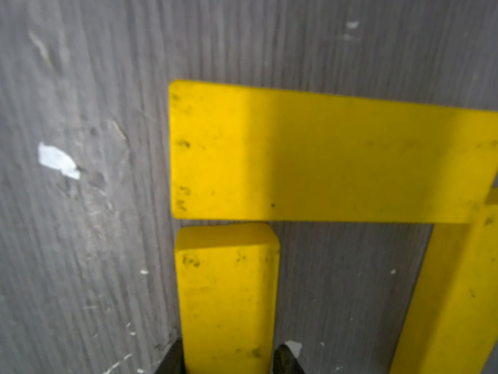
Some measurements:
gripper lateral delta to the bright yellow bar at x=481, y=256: right by 7.5 cm
